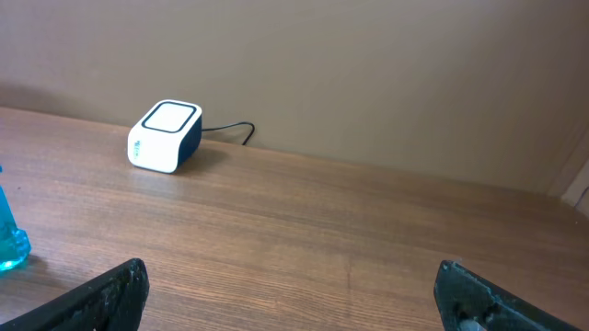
Question: The blue bottle, relative to the gripper: left side or right side?
A) left
B) right
Answer: A

Question: Is the blue bottle still farther away than 8.6 cm along the line the tool tip is pointing?
A) No
B) Yes
Answer: B

